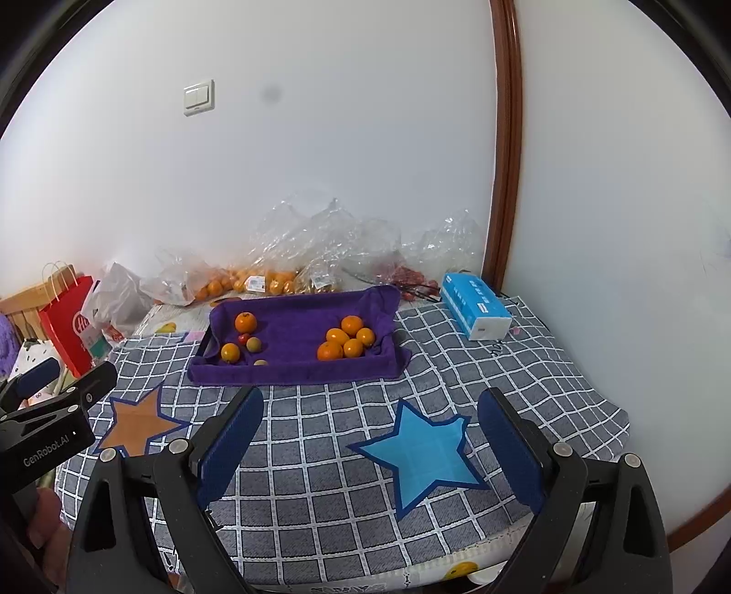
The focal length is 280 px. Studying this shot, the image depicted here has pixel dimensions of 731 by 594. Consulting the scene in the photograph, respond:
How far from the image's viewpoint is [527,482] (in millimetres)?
65

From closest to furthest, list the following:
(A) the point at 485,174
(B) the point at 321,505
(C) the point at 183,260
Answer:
(B) the point at 321,505 → (C) the point at 183,260 → (A) the point at 485,174

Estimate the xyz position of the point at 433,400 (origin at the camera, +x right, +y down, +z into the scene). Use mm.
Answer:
(89, 126, 378)

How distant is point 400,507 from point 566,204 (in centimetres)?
62.3

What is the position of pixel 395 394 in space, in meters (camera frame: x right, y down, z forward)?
(0.035, 0.119, 0.396)

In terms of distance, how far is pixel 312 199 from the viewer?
641mm

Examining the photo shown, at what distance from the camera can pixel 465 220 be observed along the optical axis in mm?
675

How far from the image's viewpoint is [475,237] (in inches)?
29.65

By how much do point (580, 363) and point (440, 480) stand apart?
415mm

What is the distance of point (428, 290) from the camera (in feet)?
2.067

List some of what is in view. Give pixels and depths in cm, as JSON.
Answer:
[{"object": "tray", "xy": [292, 373], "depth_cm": 39.7}, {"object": "oranges", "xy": [349, 347], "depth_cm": 44.5}]

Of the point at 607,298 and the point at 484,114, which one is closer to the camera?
the point at 607,298

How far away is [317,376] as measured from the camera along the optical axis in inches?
15.96

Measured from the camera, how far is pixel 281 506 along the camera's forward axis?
0.244 m

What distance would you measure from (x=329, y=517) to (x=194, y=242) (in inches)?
28.19

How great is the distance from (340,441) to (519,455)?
0.286 m

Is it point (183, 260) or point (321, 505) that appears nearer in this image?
point (321, 505)

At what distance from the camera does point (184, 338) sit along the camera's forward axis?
482 millimetres
